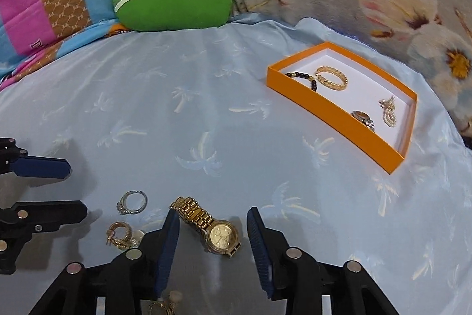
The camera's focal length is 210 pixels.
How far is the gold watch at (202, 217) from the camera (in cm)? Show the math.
Real size ≈ 5.0 cm
Edges: (185, 197), (234, 254)
Apparent size = √((234 - 185)² + (254 - 197)²) = 75 px
Depth = focal length · real size / apparent size = 210 · 5.0 / 75 = 14.0 cm
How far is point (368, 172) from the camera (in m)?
0.173
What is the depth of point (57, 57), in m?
0.386
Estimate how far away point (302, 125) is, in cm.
21.4
